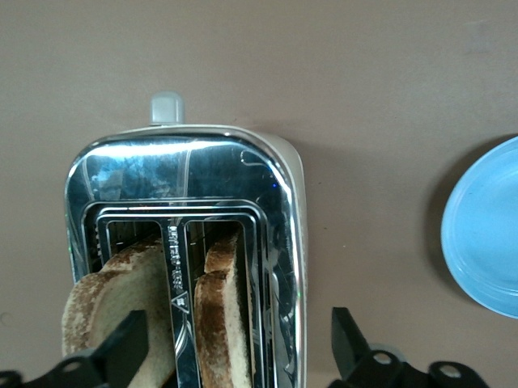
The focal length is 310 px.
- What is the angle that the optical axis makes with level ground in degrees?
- Around 77°
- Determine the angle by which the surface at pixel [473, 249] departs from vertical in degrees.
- Around 84°
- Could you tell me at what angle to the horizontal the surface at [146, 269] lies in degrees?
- Around 75°
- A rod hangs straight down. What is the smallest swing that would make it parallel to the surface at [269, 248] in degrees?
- Around 88°
